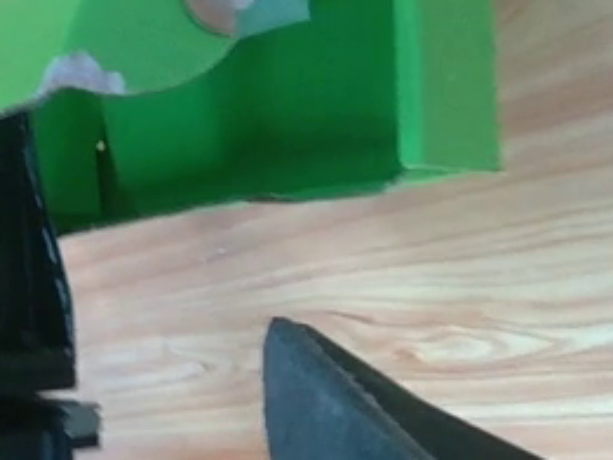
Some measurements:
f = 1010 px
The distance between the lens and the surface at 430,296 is 11in.
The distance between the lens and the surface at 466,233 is 10in.
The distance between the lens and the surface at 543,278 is 10in.
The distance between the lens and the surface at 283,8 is 9in.
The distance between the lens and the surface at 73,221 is 11in.
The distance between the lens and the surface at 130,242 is 13in.
